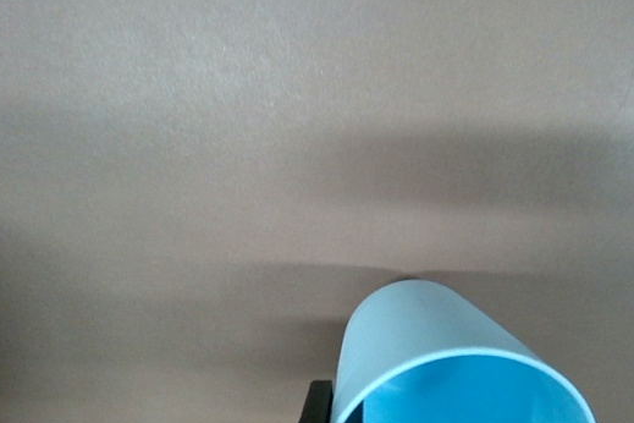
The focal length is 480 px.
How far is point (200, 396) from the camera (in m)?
0.233
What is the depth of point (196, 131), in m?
0.199
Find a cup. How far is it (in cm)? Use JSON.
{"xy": [439, 375], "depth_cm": 21.4}
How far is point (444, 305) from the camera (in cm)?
17.7
